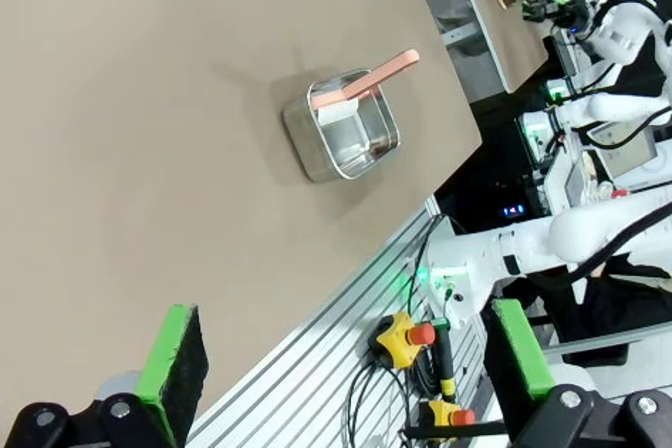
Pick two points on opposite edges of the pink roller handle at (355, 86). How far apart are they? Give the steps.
Real span ≈ 14.3 cm
Endpoints: (312, 107), (418, 56)
Span in the image = √((418 − 312)² + (107 − 56)²) = 118 px
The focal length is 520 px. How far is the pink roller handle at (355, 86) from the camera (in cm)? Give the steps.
Distance = focal length × real span / span in the image = 520 × 14.3 / 118 = 63.0 cm
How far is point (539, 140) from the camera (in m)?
2.103
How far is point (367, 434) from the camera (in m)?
0.822
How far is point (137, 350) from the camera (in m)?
0.406
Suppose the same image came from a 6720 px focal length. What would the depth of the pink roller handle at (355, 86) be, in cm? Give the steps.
Distance = focal length × real span / span in the image = 6720 × 14.3 / 118 = 814.4 cm
